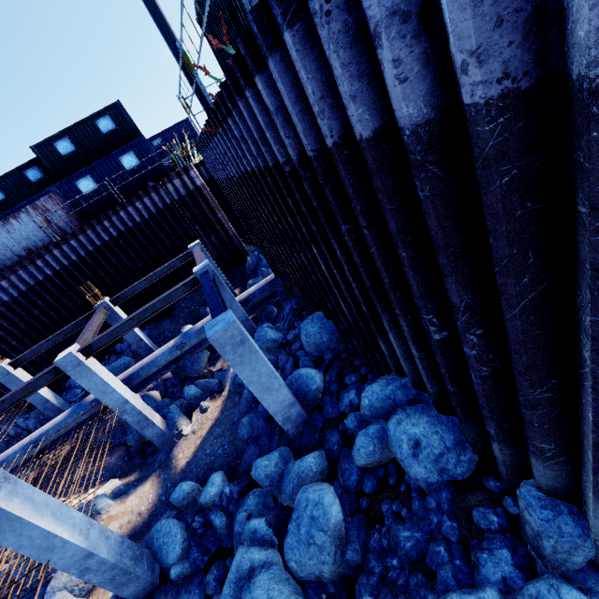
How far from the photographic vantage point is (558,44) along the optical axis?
1.15m

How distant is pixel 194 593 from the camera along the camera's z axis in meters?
6.09

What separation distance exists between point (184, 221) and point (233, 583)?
1720 centimetres

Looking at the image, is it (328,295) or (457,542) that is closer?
(457,542)

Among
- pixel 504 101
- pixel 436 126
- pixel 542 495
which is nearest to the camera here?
pixel 504 101

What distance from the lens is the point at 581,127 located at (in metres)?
1.17

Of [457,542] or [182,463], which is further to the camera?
[182,463]

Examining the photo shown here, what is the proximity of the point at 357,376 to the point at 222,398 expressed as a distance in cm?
653

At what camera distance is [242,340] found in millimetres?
5734

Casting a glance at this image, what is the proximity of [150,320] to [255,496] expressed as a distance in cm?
1546

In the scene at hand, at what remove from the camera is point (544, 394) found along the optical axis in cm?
231

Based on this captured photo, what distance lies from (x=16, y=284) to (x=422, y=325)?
21.0 m

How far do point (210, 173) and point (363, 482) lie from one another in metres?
21.6

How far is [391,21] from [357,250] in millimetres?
2286

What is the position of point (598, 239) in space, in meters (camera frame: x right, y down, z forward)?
(1.29, -0.26, 1.30)

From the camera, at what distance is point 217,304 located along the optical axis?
6.98m

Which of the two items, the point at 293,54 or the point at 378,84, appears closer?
the point at 378,84

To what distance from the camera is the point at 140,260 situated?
18.0 meters

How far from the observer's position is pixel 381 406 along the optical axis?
5223 mm

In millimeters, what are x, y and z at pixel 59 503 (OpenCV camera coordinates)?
(-4841, 4105, 6039)

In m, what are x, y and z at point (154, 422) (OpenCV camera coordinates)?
(-5.34, 4.55, 11.07)

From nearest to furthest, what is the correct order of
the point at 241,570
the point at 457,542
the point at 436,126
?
the point at 436,126, the point at 457,542, the point at 241,570

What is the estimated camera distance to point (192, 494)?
7.67 m
